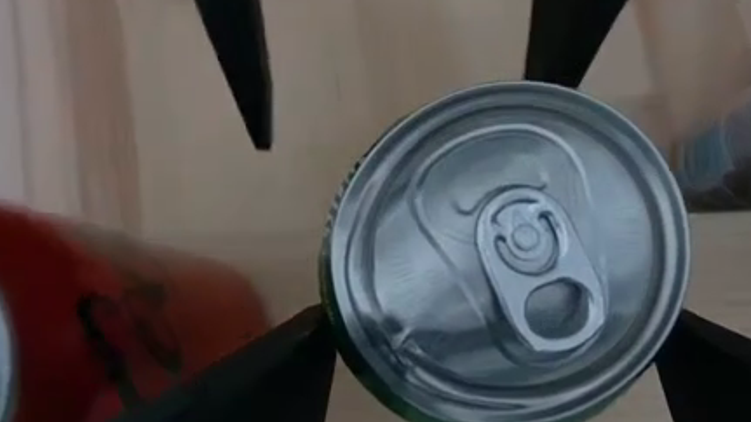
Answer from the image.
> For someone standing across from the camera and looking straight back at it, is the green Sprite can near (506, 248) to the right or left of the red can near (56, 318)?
Left
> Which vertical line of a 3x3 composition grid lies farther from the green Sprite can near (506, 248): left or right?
Left
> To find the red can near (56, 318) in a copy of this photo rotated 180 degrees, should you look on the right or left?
Right
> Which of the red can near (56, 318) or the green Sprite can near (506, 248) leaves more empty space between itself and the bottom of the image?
The green Sprite can
